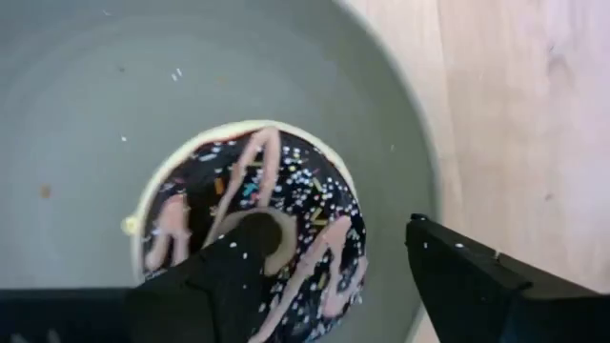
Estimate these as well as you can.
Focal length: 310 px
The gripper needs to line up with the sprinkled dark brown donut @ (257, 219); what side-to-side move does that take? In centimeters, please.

left 2.6

